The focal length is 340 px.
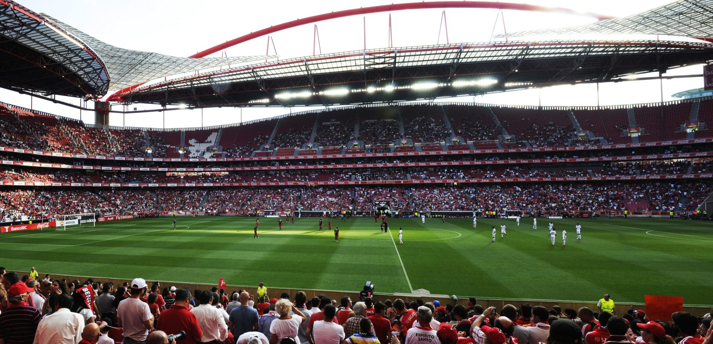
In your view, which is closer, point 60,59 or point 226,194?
point 60,59

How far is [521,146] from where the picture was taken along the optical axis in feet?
183

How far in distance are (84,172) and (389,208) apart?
51.2 m

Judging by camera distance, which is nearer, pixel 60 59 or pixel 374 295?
pixel 374 295

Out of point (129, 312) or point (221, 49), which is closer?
point (129, 312)

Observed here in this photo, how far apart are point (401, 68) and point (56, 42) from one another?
39.8 metres

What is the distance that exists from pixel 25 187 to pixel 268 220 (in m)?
34.7

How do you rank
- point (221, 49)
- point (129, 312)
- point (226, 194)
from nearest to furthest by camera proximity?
1. point (129, 312)
2. point (221, 49)
3. point (226, 194)

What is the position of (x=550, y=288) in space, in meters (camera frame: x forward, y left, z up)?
(14.51, -8.30, -5.00)

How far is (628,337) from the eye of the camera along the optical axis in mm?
5781

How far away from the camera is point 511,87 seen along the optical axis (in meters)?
58.1

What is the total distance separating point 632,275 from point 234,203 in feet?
175

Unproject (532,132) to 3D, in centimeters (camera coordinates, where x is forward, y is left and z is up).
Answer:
(5831, -3030, 674)

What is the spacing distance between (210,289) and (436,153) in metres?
47.7

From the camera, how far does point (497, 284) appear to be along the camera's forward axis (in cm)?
1521

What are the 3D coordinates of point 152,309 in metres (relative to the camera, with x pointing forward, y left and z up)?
(7.14, 4.29, -2.89)

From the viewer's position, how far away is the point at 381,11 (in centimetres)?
4381

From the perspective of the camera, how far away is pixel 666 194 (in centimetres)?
4594

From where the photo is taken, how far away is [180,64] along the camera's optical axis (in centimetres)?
4438

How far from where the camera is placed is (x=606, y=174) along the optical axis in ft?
165

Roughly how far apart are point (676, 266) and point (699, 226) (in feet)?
79.2

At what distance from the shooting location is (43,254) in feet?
74.5

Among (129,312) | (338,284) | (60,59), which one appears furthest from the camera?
(60,59)
